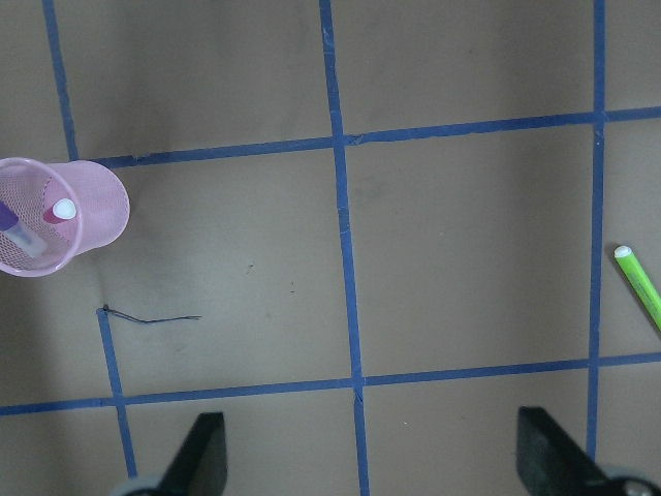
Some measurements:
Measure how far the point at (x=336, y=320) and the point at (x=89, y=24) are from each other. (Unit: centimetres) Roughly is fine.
The Euclidean distance from the point at (x=336, y=320) to the point at (x=89, y=24) measures 35 cm.

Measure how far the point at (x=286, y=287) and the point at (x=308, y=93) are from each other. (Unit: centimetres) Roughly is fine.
The Euclidean distance from the point at (x=286, y=287) to the point at (x=308, y=93) measures 18 cm.

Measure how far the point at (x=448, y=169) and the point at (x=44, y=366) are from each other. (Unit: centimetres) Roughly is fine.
The Euclidean distance from the point at (x=448, y=169) to the point at (x=44, y=366) measures 45 cm.

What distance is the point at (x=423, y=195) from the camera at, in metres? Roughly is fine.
The point at (x=423, y=195) sits 0.45 m from the camera.

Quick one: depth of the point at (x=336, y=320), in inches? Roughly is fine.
The z-distance from the camera to the point at (x=336, y=320) is 19 in.

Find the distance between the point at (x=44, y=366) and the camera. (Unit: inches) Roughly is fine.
The depth of the point at (x=44, y=366) is 19 in.

